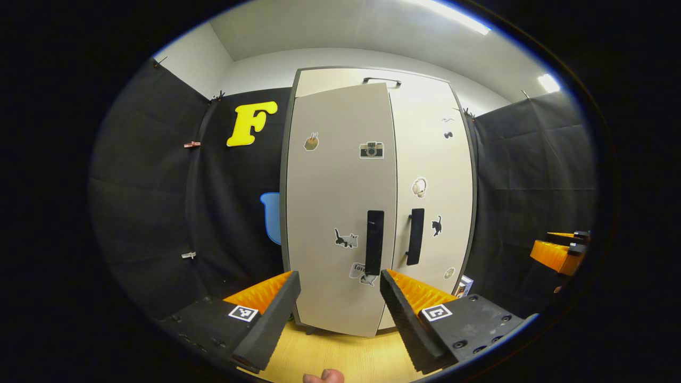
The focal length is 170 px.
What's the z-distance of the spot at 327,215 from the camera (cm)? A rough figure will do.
around 35 centimetres
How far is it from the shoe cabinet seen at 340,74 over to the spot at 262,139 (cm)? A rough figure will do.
around 53 centimetres
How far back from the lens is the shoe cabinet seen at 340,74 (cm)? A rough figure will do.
around 40 centimetres
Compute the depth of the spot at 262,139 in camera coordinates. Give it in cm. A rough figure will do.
around 74 centimetres
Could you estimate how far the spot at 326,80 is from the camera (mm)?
around 398 millimetres
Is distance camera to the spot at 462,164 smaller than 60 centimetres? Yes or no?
yes
